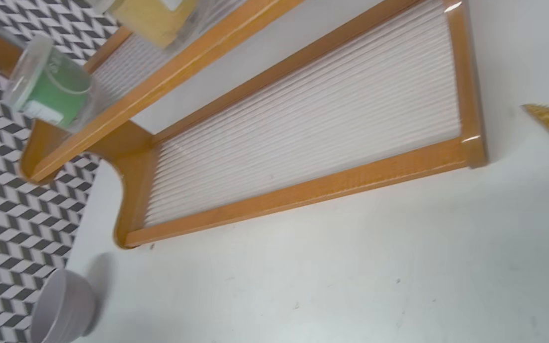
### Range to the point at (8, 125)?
68.8 cm

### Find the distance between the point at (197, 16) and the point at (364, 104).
16.9 cm

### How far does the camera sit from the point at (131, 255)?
47.8 cm

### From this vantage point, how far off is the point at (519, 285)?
20.3 cm

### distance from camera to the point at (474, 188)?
24.4 cm

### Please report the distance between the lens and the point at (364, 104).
33.5 cm

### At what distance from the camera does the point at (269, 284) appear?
31.1 cm

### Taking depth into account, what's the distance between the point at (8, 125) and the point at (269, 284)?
68.4 cm

